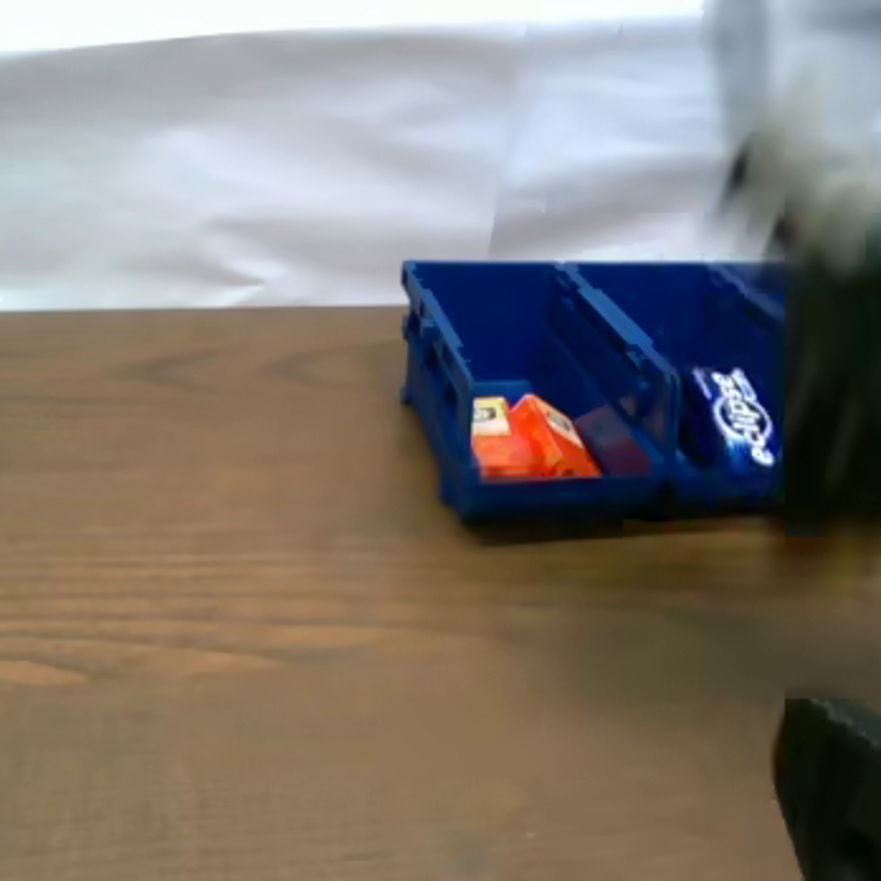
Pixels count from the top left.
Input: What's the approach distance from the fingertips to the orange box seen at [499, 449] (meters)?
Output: 0.293
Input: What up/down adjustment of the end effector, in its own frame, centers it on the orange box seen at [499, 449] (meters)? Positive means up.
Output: -0.118
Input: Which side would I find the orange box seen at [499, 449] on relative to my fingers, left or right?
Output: right
